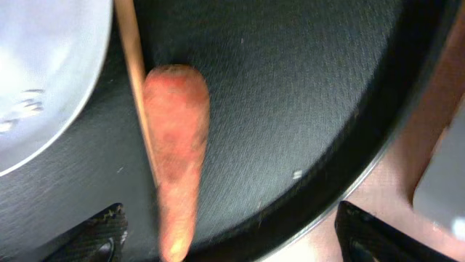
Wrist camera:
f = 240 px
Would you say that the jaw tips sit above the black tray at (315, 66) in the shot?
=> No.
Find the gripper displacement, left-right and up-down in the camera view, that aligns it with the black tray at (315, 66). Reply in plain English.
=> The sideways and vertical offset from the gripper's axis to the black tray at (315, 66) is 52mm right and 44mm up.
